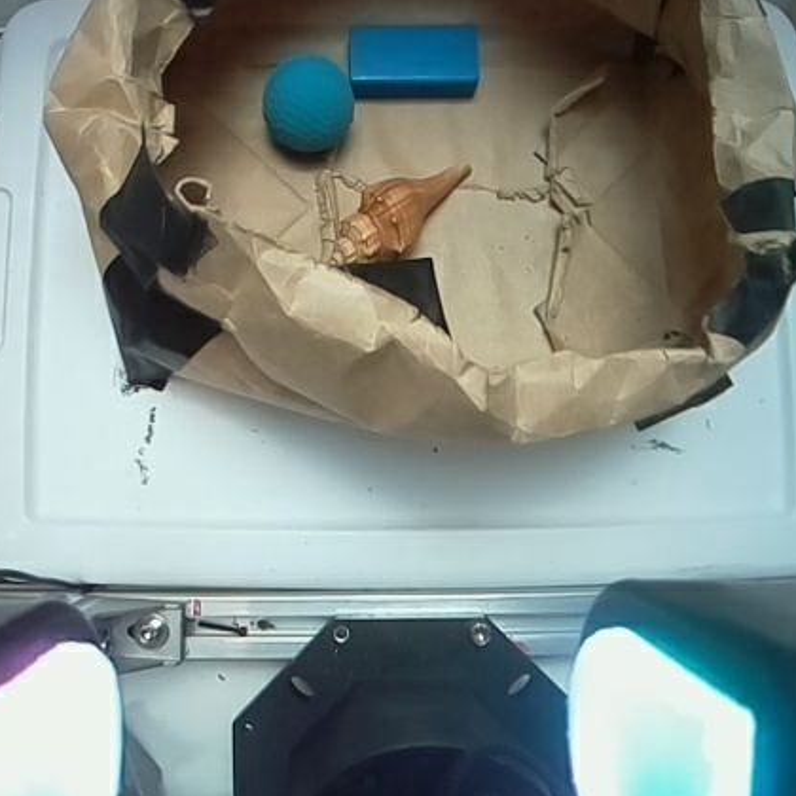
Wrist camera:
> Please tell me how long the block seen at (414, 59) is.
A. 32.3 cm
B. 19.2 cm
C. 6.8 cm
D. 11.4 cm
C.
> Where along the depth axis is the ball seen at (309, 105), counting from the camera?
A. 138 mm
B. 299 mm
B.
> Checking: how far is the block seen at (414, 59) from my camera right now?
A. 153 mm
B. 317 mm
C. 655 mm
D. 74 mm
B.
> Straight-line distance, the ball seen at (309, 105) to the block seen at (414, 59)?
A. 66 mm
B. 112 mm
A.
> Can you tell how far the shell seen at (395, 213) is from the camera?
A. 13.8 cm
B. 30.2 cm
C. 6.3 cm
B.
